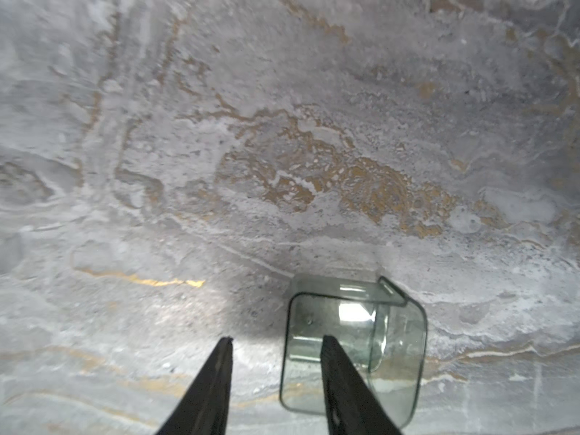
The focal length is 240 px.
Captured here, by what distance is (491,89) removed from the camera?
0.420 ft

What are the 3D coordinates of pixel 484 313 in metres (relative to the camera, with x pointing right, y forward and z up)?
(0.105, 0.138, -0.048)

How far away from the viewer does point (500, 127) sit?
0.426 feet

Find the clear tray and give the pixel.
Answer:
[352, 347]

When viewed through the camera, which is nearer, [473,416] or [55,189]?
[55,189]

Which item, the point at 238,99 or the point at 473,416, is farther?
the point at 473,416

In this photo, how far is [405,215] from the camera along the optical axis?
0.428 feet

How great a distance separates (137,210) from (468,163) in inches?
6.78

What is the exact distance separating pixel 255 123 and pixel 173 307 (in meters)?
0.10

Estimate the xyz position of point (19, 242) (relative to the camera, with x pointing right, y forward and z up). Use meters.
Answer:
(-0.139, 0.119, -0.012)

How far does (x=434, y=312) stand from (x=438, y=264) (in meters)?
0.03

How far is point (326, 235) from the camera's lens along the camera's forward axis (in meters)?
0.13

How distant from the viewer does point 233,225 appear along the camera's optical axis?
12.5cm

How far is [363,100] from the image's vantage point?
124 mm

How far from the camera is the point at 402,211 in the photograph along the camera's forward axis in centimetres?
13.0

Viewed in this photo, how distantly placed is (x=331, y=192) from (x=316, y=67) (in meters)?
0.06

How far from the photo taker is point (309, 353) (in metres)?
0.13

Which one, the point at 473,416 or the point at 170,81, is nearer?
the point at 170,81
